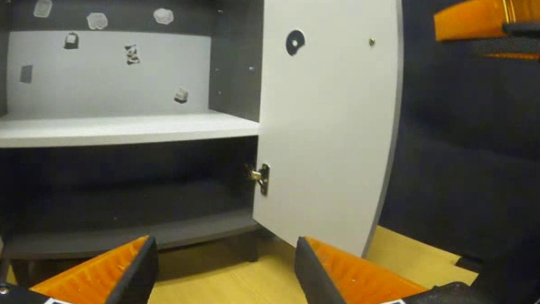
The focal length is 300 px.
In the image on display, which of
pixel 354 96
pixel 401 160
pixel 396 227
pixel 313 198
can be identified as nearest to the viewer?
pixel 354 96

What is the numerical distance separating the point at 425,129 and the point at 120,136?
1.050m

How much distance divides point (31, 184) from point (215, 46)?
1.888ft

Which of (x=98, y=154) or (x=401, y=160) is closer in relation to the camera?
(x=98, y=154)

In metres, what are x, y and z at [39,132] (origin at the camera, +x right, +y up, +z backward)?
(-0.335, 0.021, -0.328)

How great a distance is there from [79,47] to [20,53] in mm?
141

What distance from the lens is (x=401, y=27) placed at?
263mm

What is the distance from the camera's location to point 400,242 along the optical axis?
0.674 metres

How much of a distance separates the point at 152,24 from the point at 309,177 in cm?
51.6

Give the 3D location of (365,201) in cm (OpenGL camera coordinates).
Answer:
(11.5, -7.0, -33.6)

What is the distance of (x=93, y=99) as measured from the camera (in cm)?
54.4

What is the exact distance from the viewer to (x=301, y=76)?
39.2 centimetres

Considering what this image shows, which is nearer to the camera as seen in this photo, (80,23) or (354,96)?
(354,96)

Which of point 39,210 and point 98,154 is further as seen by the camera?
point 98,154

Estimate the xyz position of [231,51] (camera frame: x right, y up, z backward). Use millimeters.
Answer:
(-78, 239, -574)

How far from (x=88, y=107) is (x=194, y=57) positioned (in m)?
0.289

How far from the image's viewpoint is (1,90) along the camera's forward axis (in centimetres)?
37.1

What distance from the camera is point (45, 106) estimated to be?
0.481 meters

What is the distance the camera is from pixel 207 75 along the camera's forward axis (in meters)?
0.692

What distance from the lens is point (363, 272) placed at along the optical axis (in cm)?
11.7

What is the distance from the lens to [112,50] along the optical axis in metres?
0.533

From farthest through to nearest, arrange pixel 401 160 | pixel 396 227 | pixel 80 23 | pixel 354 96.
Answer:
pixel 396 227 > pixel 401 160 > pixel 80 23 > pixel 354 96

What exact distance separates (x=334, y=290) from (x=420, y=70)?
3.503 ft
